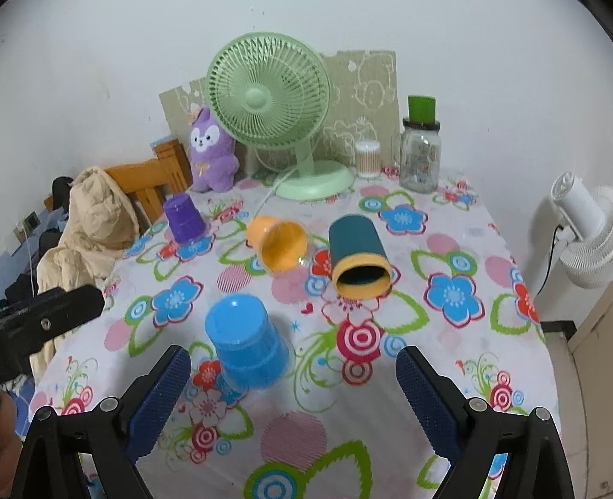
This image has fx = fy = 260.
What distance is the orange cup at (280, 247) from the camera at (cm)? No need to be exact.
37 cm
Of the spot at pixel (249, 476) and the dark green cup at (359, 256), which is a longer way from the camera?
The dark green cup at (359, 256)
distance from camera to the spot at pixel (273, 197) (cm)? No need to be exact.
54 cm
how far apart the spot at pixel (273, 197) and the orange cup at (280, 247)
[cm] No need to be exact.
20 cm
How distant is the spot at pixel (413, 119) from the dark green cup at (359, 256) (cm)? No need to be exact.
32 cm
How far from the camera would you say the spot at pixel (413, 119) is (cm)? No need to be exact.
42 cm
The spot at pixel (353, 109) is it farther from camera than the spot at pixel (268, 364)? (Y/N)
Y
